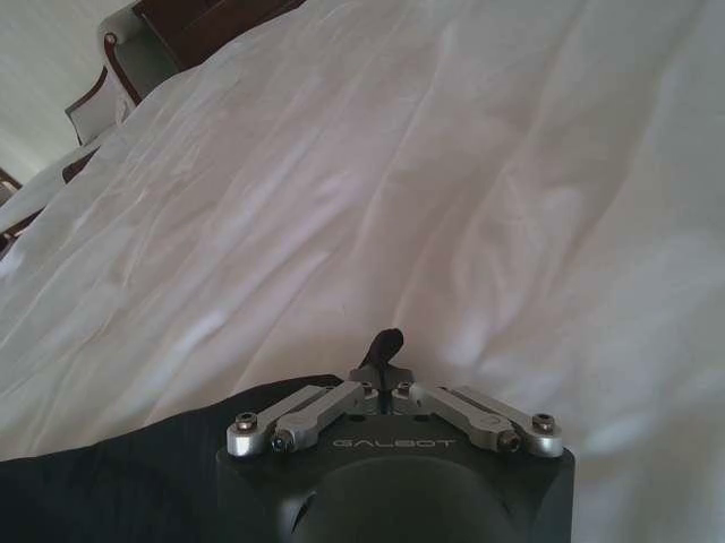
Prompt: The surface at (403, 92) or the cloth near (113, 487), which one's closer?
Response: the cloth near (113, 487)

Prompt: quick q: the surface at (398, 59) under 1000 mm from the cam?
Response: yep

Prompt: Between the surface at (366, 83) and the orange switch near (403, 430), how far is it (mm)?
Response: not in this picture

